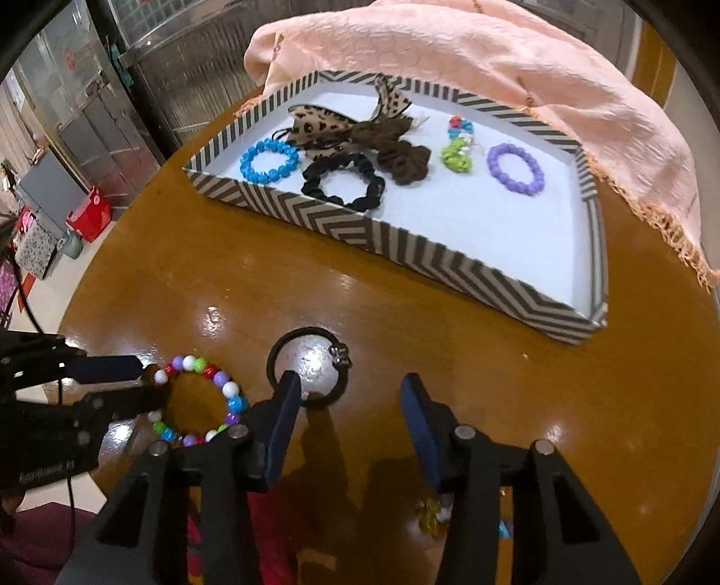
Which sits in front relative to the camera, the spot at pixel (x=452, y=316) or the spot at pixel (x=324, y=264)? The spot at pixel (x=452, y=316).
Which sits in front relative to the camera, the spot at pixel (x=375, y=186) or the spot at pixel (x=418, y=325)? The spot at pixel (x=418, y=325).
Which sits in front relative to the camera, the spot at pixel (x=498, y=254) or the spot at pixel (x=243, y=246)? The spot at pixel (x=498, y=254).
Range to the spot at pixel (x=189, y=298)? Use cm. 17.7 cm.
